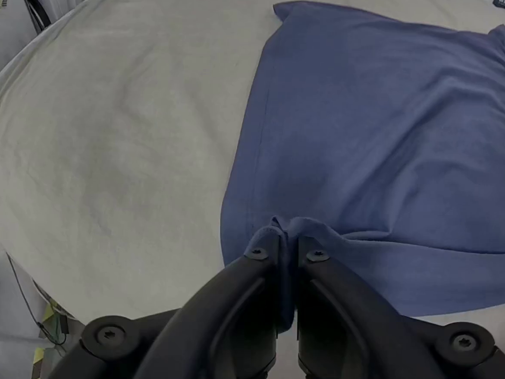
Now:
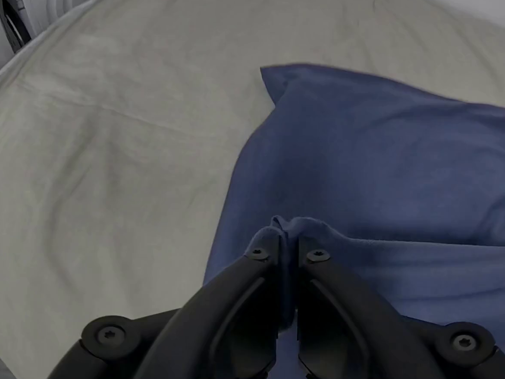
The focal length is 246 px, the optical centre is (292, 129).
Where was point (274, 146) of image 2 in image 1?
[288, 34]
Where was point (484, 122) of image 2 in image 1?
[435, 33]
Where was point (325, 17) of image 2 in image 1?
out of view
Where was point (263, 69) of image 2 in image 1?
[274, 5]
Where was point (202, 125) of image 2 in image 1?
[238, 32]
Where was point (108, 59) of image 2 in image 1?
[151, 12]
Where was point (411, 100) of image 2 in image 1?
[377, 18]
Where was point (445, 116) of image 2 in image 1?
[402, 28]
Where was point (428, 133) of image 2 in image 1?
[390, 34]
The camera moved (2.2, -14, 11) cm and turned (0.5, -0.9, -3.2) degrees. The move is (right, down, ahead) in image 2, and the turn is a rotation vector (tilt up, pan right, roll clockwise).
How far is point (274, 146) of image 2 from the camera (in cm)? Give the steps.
In image 1: (288, 34)
Lens distortion: too large to triangulate
Depth ≈ 20.5 cm
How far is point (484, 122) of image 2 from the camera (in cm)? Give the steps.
In image 1: (435, 33)
Lens distortion: too large to triangulate
Depth ≈ 24.4 cm
